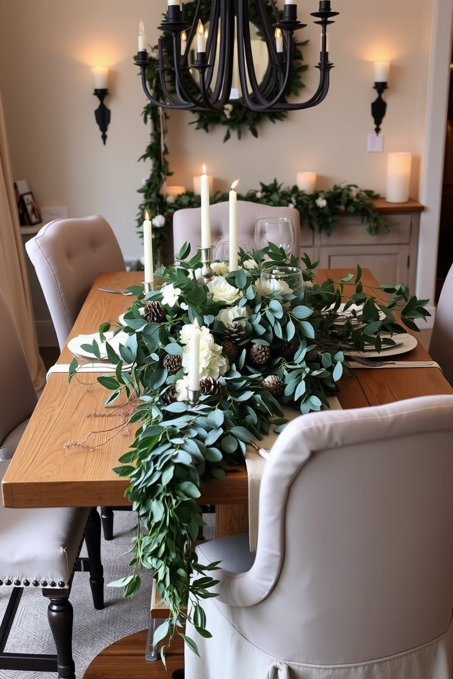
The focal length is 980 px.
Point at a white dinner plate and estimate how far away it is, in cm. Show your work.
Pixel: (388, 350)
Opposite edges: (348, 355), (417, 342)
Apparent span = sqrt((417 - 348)**2 + (355 - 342)**2) = 70 px
Real span ~ 20.2 cm
Distance from the camera = focal length * real span / apparent span = 980 * 20.2 / 70 = 282.8 cm
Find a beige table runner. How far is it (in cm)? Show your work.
Pixel: (259, 469)
Opposite edges: (250, 551), (329, 396)
Apparent span = sqrt((329 - 250)**2 + (551 - 396)**2) = 174 px
Real span ~ 38.0 cm
Distance from the camera = focal length * real span / apparent span = 980 * 38.0 / 174 = 214.0 cm
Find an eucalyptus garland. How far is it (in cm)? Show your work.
Pixel: (232, 392)
Opposite edges: (117, 582), (307, 260)
Apparent span = sqrt((307 - 117)**2 + (582 - 260)**2) = 374 px
Real span ~ 90.5 cm
Distance from the camera = focal length * real span / apparent span = 980 * 90.5 / 374 = 237.1 cm
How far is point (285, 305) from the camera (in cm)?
243.7
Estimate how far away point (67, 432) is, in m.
2.375
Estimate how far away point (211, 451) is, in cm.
212.2
